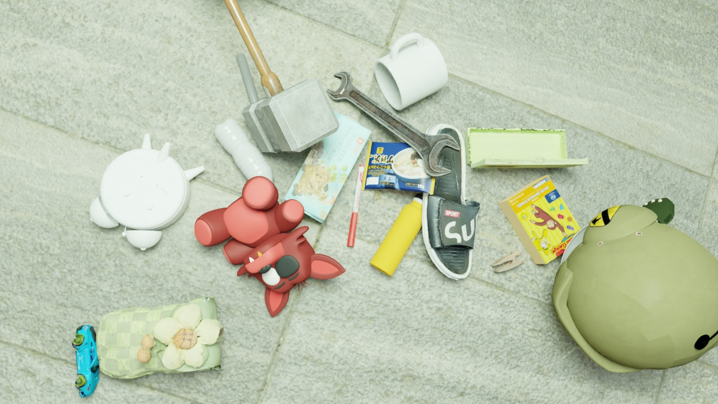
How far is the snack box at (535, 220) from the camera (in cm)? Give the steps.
Opposite edges: (521, 188), (562, 254)
Real span: about 13.6 cm
Apparent span = sqrt((562 - 521)^2 + (254 - 188)^2) = 78 px
Focal length: about 510 px
Distance from the camera = focal length * real span / apparent span = 510 * 13.6 / 78 = 88.9 cm
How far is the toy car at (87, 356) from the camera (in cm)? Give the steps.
Opposite edges: (83, 325), (88, 396)
Real span: about 10.7 cm
Apparent span = sqrt((88 - 83)^2 + (396 - 325)^2) = 71 px
Distance from the camera = focal length * real span / apparent span = 510 * 10.7 / 71 = 76.9 cm
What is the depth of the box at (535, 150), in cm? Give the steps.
Opposite edges: (467, 158), (588, 158)
Real span: about 20.9 cm
Apparent span = 588 - 467 = 121 px
Distance from the camera = focal length * real span / apparent span = 510 * 20.9 / 121 = 88.1 cm
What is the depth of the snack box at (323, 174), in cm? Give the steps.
Opposite edges: (353, 119), (304, 212)
Real span: about 17.5 cm
Apparent span = sqrt((353 - 304)^2 + (212 - 119)^2) = 105 px
Distance from the camera = focal length * real span / apparent span = 510 * 17.5 / 105 = 85.0 cm
